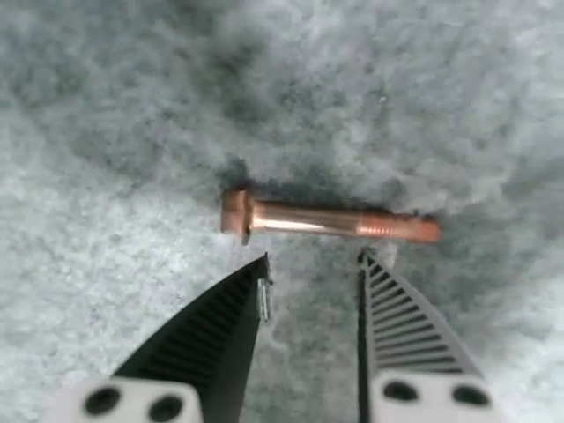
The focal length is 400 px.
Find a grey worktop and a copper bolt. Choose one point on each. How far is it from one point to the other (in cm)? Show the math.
Grey worktop: pixel (107, 132), depth: about 12.5 cm
Copper bolt: pixel (330, 221), depth: about 13.2 cm
Gap in the image plane: about 7.7 cm
Depth gap = 13.2 - 12.5 = 0.7 cm
Total distance = sqrt(gap in the image plane^2 + depth gap^2) = sqrt(7.7^2 + 0.7^2) = 7.7 cm
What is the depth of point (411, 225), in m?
0.136
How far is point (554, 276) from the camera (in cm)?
15.2
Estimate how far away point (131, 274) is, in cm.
14.4
